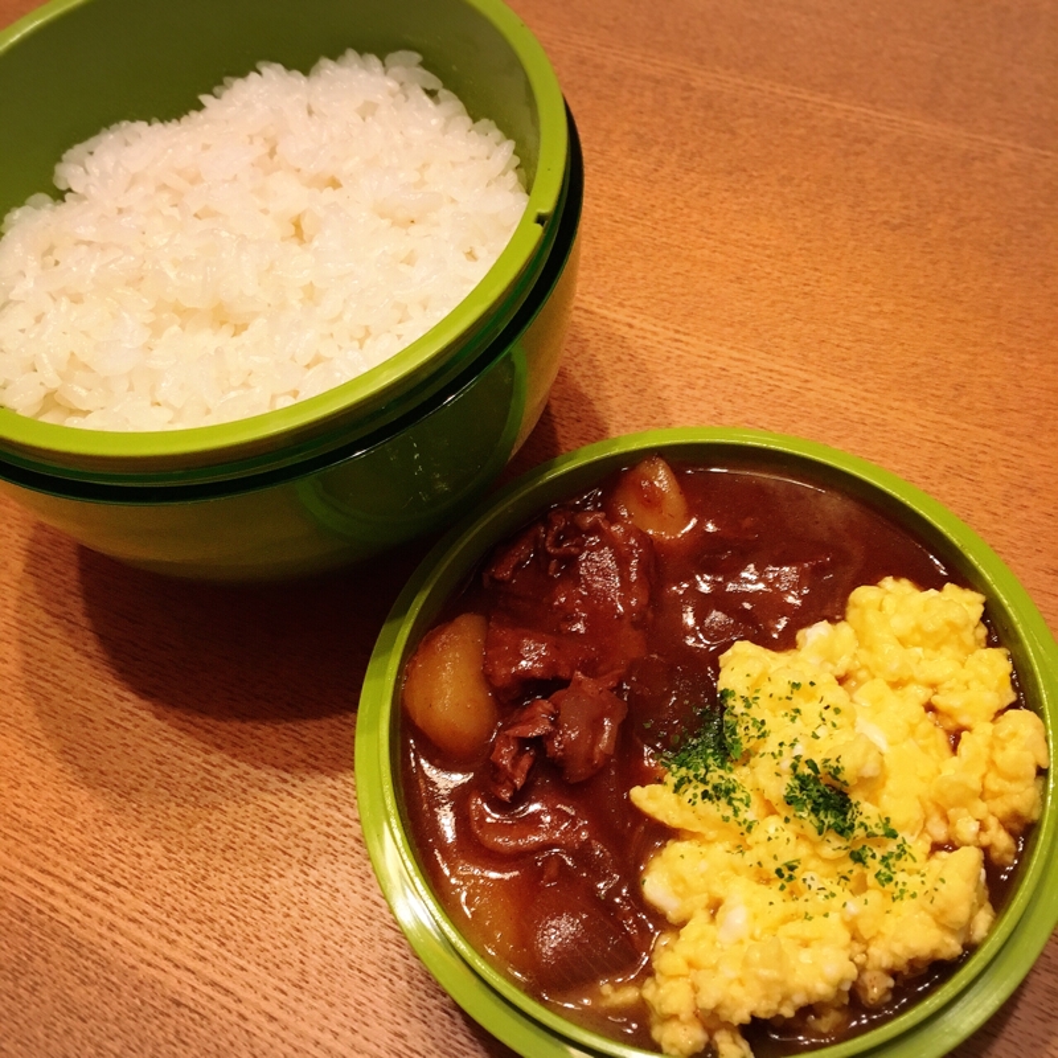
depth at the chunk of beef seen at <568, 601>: 262 millimeters
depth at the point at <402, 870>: 239 millimeters
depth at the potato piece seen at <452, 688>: 253 millimeters
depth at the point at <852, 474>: 266 millimeters
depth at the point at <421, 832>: 248 millimeters
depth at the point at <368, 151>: 287 millimeters
